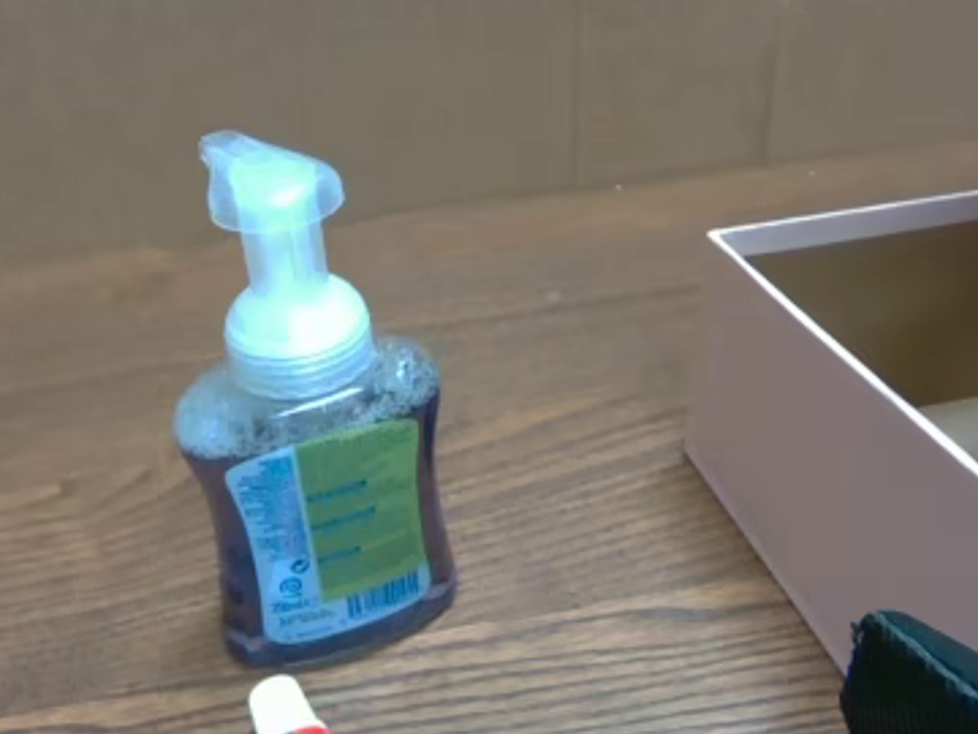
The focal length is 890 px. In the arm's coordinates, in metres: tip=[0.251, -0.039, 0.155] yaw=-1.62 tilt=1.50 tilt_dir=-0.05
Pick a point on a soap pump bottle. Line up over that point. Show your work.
Soap pump bottle: at (305, 420)
Spot straight below the gripper: below the picture
Offset right in the picture ≈ -0.036 m
Offset up in the picture ≈ 0.139 m
Picture right, in the arm's axes = (cos(yaw), sin(yaw)) = (cos(-1.62), sin(-1.62)) = (-0.049, -0.999)
Picture up, in the arm's axes = (-sin(yaw), cos(yaw)) = (0.999, -0.049)
Move = offset right × picture right + offset up × picture up = -0.036 × (-0.049, -0.999) + 0.139 × (0.999, -0.049) = (0.141, 0.029) m
Goal = tip + move = (0.251, -0.039) + (0.141, 0.029) = (0.392, -0.010) m
Distance to move = √(0.141² + 0.029²) = 0.144 m
Lined up already (within 0.02 m)? 0.144 ≥ 0.02, so no
